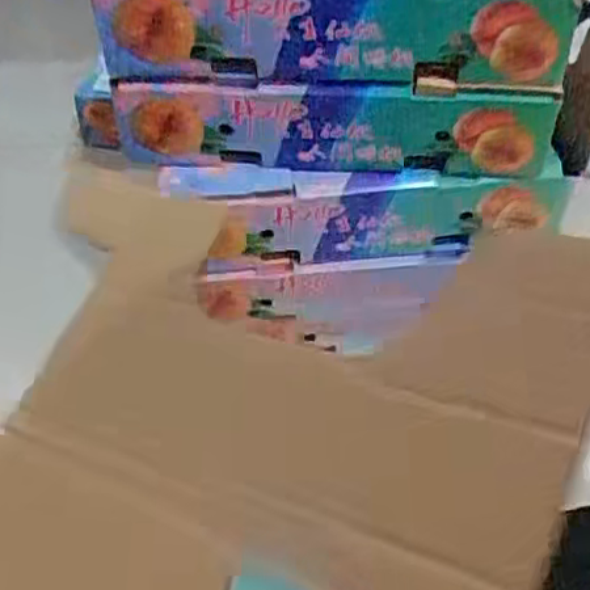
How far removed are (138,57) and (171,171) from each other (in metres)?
0.122

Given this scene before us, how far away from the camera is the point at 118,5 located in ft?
2.200

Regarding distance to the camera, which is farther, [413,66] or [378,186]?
[378,186]

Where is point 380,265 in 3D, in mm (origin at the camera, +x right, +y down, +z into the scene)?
(88, -31, 837)

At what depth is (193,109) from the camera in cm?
73.4

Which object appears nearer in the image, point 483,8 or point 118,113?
point 483,8

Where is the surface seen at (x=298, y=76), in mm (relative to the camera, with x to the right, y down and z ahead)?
(3, -189, 705)

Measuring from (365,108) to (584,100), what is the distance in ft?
0.656

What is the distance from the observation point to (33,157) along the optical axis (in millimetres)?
1206

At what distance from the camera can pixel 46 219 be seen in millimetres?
1239

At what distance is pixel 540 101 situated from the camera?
70.0 cm

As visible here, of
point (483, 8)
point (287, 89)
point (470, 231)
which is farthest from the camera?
point (470, 231)

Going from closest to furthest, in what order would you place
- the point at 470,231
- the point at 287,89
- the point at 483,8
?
the point at 483,8 < the point at 287,89 < the point at 470,231

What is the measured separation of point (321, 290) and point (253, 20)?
294mm

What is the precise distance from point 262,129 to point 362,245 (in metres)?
0.160

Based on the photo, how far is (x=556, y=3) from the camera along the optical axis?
63.9 cm

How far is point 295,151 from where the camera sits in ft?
2.519

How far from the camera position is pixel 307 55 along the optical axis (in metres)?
0.691

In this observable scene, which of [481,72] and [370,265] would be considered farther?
[370,265]

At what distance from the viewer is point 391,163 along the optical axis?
76.0cm

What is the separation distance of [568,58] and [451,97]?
102 mm

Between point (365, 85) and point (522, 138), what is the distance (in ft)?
0.496

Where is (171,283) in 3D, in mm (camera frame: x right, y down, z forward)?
(-126, -12, 845)
